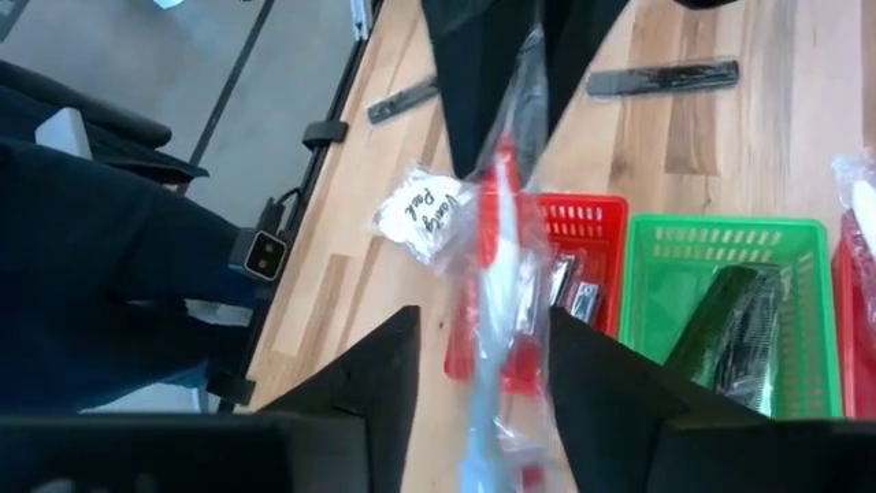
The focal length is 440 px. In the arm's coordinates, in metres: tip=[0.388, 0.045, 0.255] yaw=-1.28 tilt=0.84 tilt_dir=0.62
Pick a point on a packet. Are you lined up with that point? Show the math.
Packet: at (496, 260)
Where the gripper would land if lowered vertically: (481, 323)
Error right in the picture ≈ 0.008 m
Error up in the picture ≈ 0.009 m
Picture right, in the arm's axes = (cos(yaw), sin(yaw)) = (cos(-1.28), sin(-1.28)) = (0.287, -0.958)
Picture up, in the arm's axes = (-sin(yaw), cos(yaw)) = (0.958, 0.287)
Move = error right × picture right + error up × picture up = 0.008 × (0.287, -0.958) + 0.009 × (0.958, 0.287) = (0.011, -0.005) m
Target = tip + move = (0.388, 0.045) + (0.011, -0.005) = (0.399, 0.040) m
Length of the move = √(0.011² + (-0.005)²) = 0.012 m
Lined up (within 0.02 m)? 0.012 < 0.02, so yes
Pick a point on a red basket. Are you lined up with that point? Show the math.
Red basket: at (582, 225)
Where the gripper would land if lowered vertically: (481, 323)
Error right in the picture ≈ 0.028 m
Error up in the picture ≈ 0.138 m
Picture right, in the arm's axes = (cos(yaw), sin(yaw)) = (cos(-1.28), sin(-1.28)) = (0.287, -0.958)
Picture up, in the arm's axes = (-sin(yaw), cos(yaw)) = (0.958, 0.287)
Move = error right × picture right + error up × picture up = 0.028 × (0.287, -0.958) + 0.138 × (0.958, 0.287) = (0.140, 0.013) m
Target = tip + move = (0.388, 0.045) + (0.140, 0.013) = (0.528, 0.058) m
Length of the move = √(0.140² + 0.013²) = 0.141 m
Lined up (within 0.02 m)? 0.141 ≥ 0.02, so no
